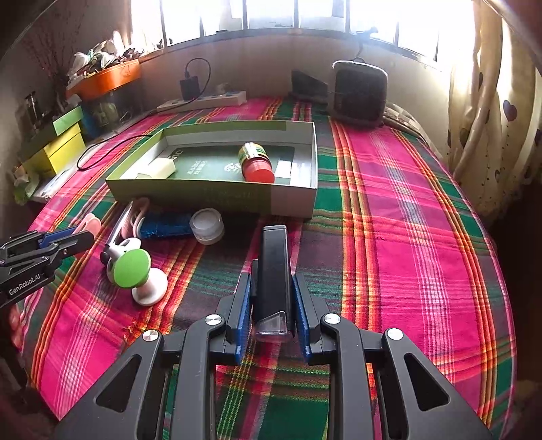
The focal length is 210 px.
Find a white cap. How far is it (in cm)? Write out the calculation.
Pixel: (206, 223)
Endpoints: (192, 231), (222, 221)
Apparent span = sqrt((222 - 192)**2 + (231 - 221)**2) = 32 px
True span ~ 2.6 cm
Depth = focal length * true span / apparent span = 210 * 2.6 / 32 = 17.1 cm
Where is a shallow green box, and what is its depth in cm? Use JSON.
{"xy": [194, 187], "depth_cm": 17.7}
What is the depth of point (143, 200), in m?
0.19
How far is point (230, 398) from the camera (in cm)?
9.2
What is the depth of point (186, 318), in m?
0.13
